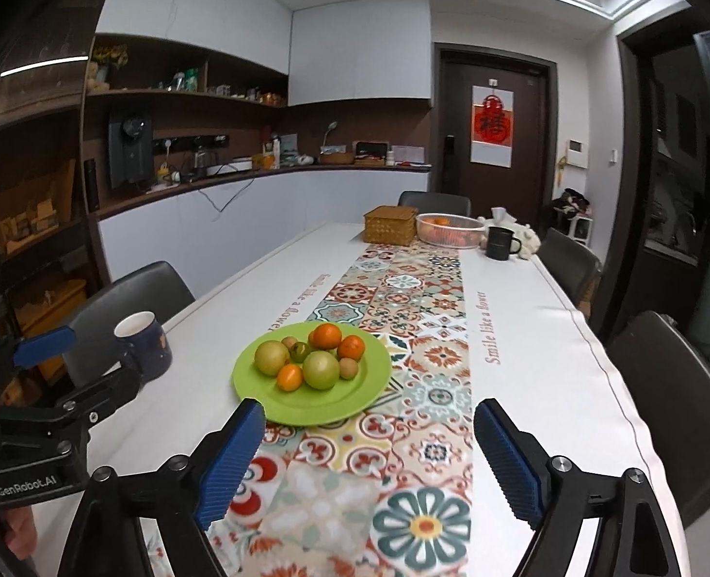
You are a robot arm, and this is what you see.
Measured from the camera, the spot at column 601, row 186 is 4.8 ft away.
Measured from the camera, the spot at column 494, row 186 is 7.1 ft away.
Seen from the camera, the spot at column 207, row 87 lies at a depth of 4.6 ft.
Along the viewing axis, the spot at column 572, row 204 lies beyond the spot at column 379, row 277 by 3.1 ft.
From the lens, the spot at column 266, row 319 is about 1.8 ft away.
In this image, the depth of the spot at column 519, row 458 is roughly 0.2 ft.
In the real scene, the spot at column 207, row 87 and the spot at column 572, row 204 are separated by 8.4 ft, point to point.
